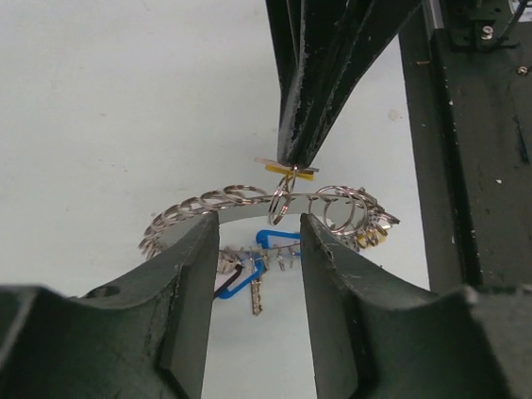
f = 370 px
claw tip to the blue tag at (239, 287) distance	19 cm
